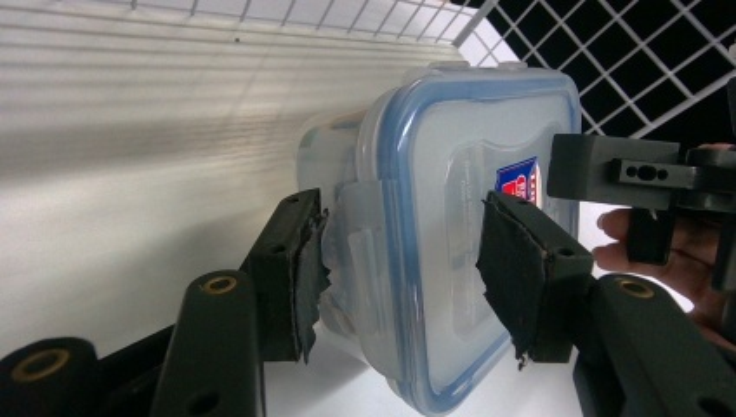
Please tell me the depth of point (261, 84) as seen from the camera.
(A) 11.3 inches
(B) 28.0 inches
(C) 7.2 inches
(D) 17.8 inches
C
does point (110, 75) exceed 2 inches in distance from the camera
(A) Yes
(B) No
A
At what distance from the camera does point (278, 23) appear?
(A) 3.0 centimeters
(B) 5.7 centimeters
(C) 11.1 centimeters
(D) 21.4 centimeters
D
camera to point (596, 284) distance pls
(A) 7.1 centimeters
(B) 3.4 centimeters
A
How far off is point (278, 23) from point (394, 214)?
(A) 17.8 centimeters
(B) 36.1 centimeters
A
